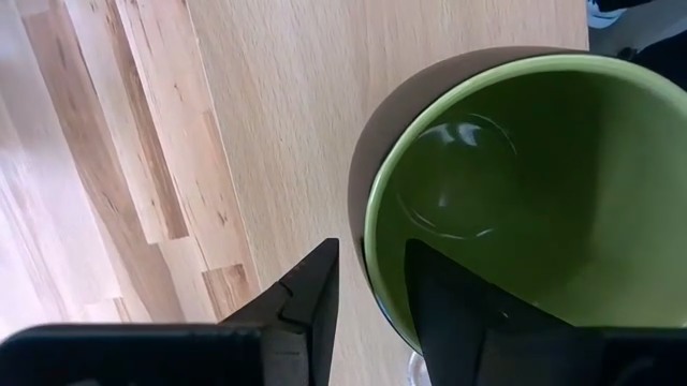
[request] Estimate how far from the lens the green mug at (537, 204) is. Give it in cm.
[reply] About 13.8 centimetres
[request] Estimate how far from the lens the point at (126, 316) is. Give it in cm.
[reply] About 36.8 centimetres
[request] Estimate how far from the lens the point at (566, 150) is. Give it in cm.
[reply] About 12.1 centimetres
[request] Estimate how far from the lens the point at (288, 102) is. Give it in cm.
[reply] About 18.2 centimetres
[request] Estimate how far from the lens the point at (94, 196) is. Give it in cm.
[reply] About 34.3 centimetres
